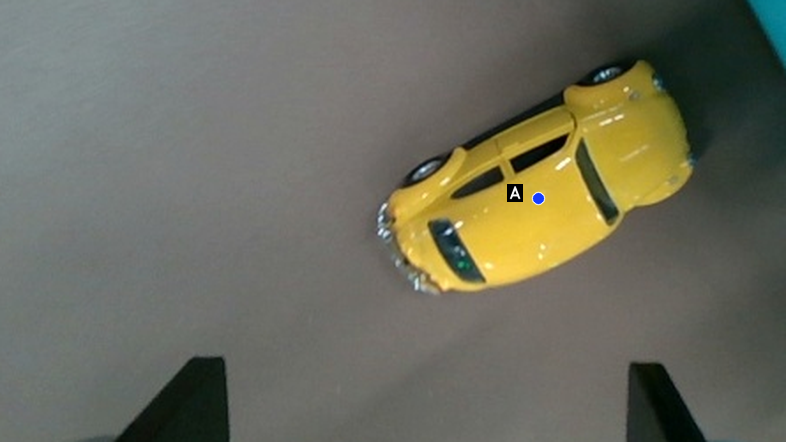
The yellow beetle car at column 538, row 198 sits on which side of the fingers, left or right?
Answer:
The yellow beetle car at column 538, row 198? right.
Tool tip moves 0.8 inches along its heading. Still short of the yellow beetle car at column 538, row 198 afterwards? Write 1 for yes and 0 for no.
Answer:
1
